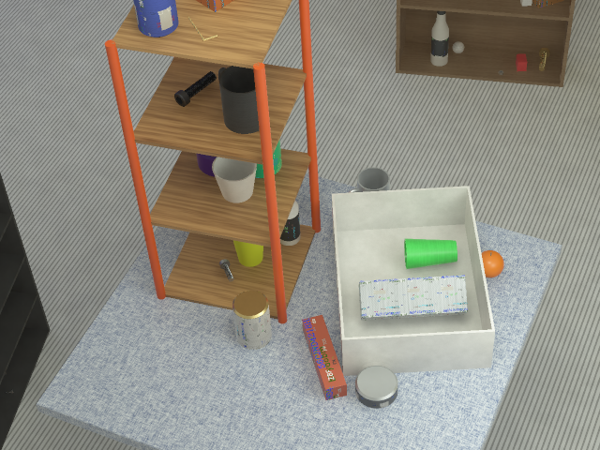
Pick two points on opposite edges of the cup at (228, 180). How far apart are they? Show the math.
Actual span ≈ 7.9 cm
Opposite edges: (215, 178), (253, 184)
Span in pixels = √((253 − 215)² + (184 − 178)²) = 38 px
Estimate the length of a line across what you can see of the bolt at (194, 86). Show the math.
Actual span ≈ 9.3 cm
Opposite edges: (177, 102), (211, 72)
Span in pixels = √((211 − 177)² + (102 − 72)²) = 45 px
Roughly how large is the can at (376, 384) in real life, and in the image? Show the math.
Actual span ≈ 8.7 cm
Opposite edges: (376, 366), (376, 408)
Span in pixels = 408 − 366 = 42 px
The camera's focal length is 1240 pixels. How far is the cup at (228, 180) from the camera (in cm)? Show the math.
Depth = focal length × actual span ÷ span in pixels = 1240 × 7.9 ÷ 38 = 257.8 cm
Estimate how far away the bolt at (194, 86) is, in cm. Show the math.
Depth = focal length × actual span ÷ span in pixels = 1240 × 9.3 ÷ 45 = 256.3 cm
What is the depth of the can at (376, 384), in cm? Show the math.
Depth = focal length × actual span ÷ span in pixels = 1240 × 8.7 ÷ 42 = 256.9 cm
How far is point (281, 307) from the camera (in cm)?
258.2
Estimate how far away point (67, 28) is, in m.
4.667
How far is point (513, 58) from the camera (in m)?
4.409
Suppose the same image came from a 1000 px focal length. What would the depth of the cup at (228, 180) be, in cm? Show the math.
Depth = focal length × actual span ÷ span in pixels = 1000 × 7.9 ÷ 38 = 207.9 cm
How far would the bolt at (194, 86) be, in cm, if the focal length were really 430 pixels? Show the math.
Depth = focal length × actual span ÷ span in pixels = 430 × 9.3 ÷ 45 = 88.9 cm
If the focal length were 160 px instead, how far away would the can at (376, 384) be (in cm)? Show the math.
Depth = focal length × actual span ÷ span in pixels = 160 × 8.7 ÷ 42 = 33.1 cm
